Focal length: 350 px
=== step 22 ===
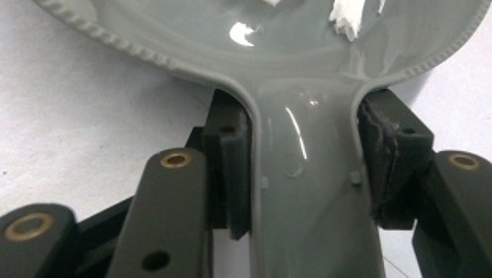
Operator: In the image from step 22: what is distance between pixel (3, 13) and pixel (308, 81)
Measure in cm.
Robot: 9.2 centimeters.
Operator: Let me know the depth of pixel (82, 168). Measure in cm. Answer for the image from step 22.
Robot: 10.3 centimeters.
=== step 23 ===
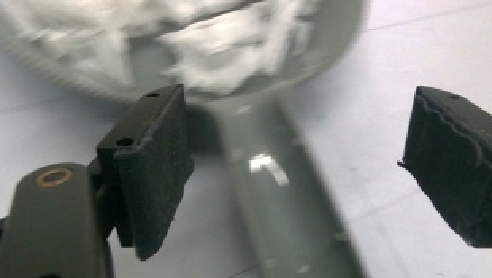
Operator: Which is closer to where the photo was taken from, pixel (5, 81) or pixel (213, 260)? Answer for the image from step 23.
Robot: Pixel (213, 260).
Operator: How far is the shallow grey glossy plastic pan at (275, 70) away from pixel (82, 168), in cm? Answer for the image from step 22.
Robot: 6.4 centimeters.
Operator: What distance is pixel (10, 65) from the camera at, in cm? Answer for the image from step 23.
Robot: 15.4 centimeters.
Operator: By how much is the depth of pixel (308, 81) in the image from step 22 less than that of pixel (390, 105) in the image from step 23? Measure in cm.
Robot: 6.4 centimeters.
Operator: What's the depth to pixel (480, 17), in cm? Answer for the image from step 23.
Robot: 20.9 centimeters.
